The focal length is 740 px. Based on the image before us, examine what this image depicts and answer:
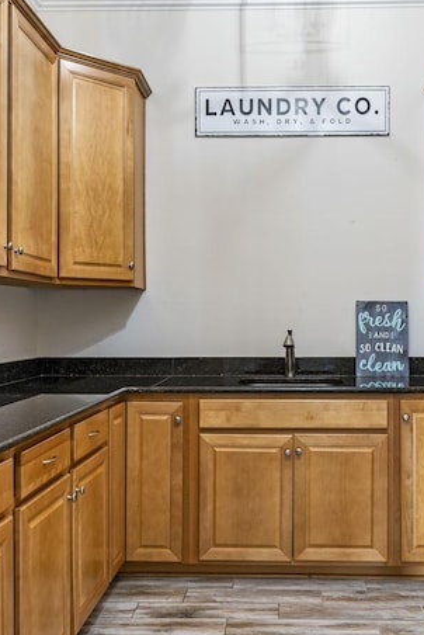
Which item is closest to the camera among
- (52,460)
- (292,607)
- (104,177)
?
(52,460)

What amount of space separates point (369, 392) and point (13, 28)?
2045mm

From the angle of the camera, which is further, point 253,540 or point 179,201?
point 179,201

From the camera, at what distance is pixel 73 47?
3956 millimetres

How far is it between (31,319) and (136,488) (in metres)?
1.12

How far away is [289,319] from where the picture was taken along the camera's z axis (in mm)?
3852

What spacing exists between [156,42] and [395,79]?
1252 mm

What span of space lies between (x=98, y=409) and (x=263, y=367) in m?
1.17

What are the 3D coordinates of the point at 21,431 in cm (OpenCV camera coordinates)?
(-52, 32, 209)

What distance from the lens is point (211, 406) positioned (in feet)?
10.9

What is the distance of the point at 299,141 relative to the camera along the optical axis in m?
3.84

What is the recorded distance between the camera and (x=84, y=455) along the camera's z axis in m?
2.73

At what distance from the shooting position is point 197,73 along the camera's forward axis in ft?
12.8

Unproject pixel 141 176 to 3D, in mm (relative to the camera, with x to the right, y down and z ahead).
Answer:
(-356, -719, 3837)

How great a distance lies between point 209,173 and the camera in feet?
12.7

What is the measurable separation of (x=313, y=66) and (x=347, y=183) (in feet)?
2.04

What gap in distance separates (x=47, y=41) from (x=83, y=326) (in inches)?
56.1

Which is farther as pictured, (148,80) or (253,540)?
(148,80)

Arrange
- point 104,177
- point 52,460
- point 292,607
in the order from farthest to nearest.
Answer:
1. point 104,177
2. point 292,607
3. point 52,460

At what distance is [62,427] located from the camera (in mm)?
2457

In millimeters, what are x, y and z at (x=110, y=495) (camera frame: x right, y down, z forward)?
(-415, 733, 3104)

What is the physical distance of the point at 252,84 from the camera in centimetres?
385
